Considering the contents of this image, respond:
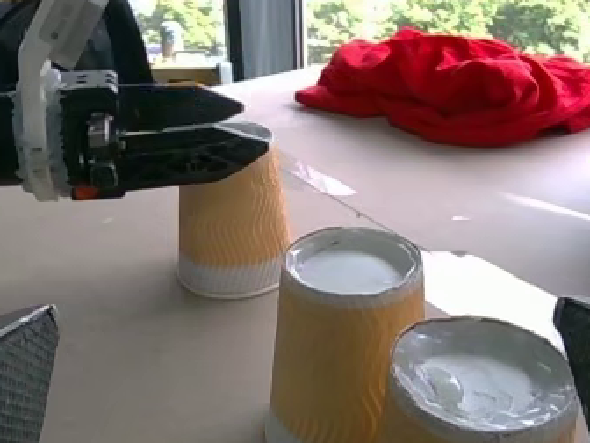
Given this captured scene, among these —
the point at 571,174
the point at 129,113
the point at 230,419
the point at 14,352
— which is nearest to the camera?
the point at 14,352

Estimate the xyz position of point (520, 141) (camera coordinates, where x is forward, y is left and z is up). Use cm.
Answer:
(61.5, -19.3, 6.8)

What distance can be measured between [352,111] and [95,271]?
349 mm

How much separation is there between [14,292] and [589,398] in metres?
0.374

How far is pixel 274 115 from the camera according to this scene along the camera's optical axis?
2.329 ft

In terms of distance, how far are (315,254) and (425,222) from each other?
218 millimetres

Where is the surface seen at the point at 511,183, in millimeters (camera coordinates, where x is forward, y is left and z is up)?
(537, -162, 28)

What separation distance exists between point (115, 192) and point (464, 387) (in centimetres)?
21.1

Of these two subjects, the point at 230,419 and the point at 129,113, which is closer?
the point at 230,419

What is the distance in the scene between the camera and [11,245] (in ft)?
1.528

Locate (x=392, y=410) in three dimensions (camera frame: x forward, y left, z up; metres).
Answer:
(0.203, -0.028, -0.055)

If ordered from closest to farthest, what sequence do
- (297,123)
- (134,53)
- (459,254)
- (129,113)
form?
(129,113) → (459,254) → (297,123) → (134,53)

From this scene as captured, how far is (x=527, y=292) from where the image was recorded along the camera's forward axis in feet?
1.300

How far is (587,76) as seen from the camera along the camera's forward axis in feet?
2.082

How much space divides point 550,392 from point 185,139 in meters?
0.206

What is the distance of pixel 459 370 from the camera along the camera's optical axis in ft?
0.679

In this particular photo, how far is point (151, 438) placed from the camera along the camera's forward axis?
0.295 m

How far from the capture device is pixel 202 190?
37.0 cm

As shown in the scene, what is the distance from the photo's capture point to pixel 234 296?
1.297ft

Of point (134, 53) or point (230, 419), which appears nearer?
point (230, 419)

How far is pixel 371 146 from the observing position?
62.2 centimetres

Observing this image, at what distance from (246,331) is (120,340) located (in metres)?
0.067
